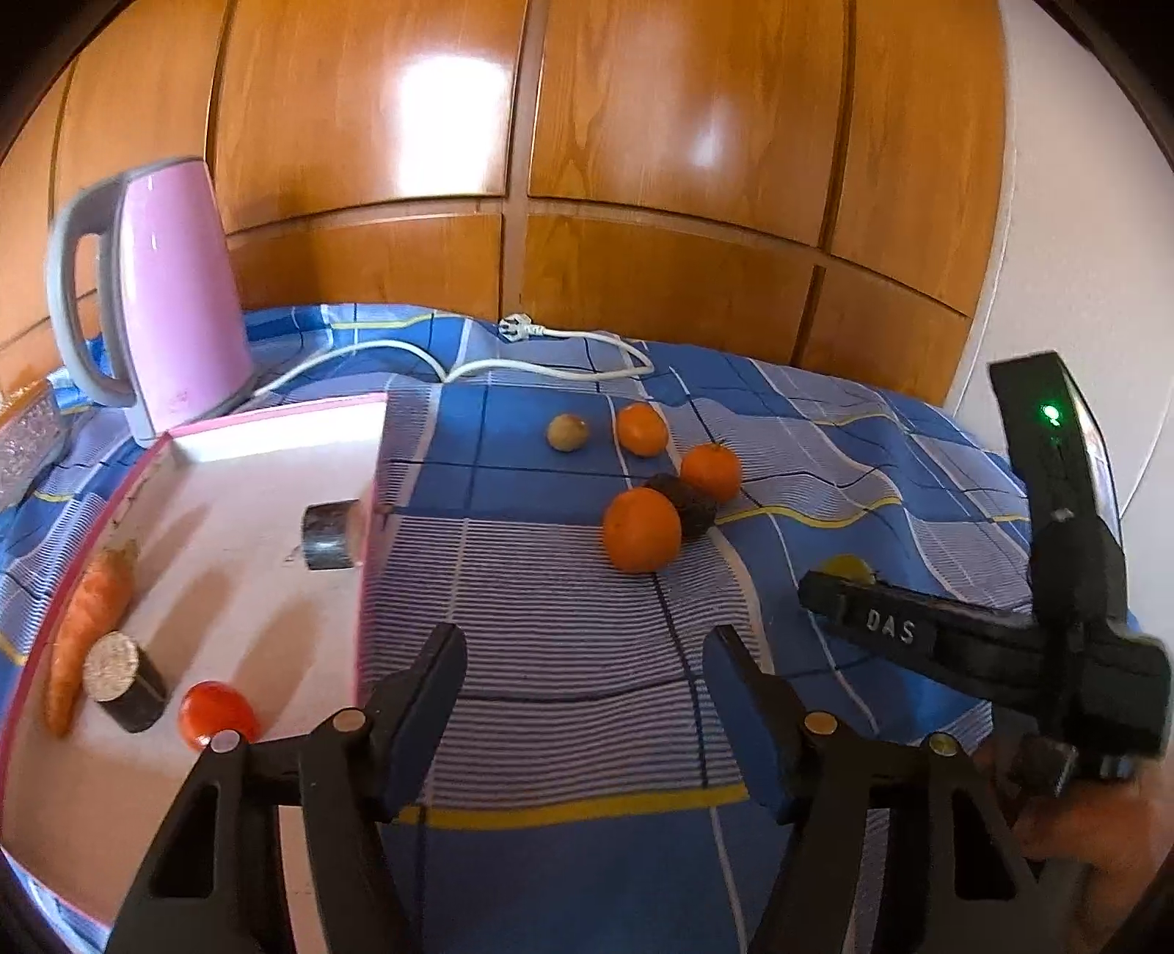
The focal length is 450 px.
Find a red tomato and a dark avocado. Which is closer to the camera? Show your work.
Red tomato: pixel (219, 714), depth: about 9.8 cm
Dark avocado: pixel (683, 503), depth: about 22.9 cm
Depths: 9.8 < 22.9
Answer: red tomato
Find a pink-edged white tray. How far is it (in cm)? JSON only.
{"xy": [221, 529], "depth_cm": 19.0}
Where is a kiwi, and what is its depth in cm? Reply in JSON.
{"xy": [567, 431], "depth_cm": 28.9}
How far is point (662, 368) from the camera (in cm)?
42.1
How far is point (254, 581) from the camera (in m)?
0.169
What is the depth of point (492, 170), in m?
0.366
